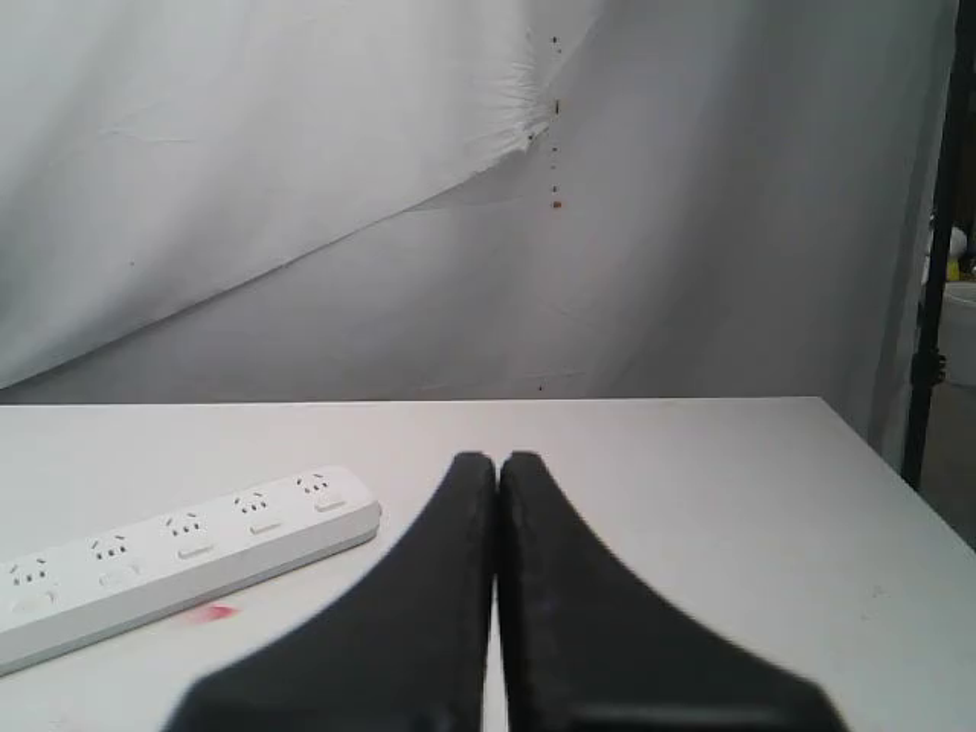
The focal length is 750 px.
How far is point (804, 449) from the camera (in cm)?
61.9
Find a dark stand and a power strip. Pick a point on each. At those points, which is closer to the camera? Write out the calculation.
Dark stand: pixel (931, 305), depth: about 89.1 cm
Power strip: pixel (170, 557), depth: about 44.7 cm
Compare the depths: 44.7 < 89.1
Closer: power strip
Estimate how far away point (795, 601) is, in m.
0.45
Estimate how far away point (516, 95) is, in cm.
86.5
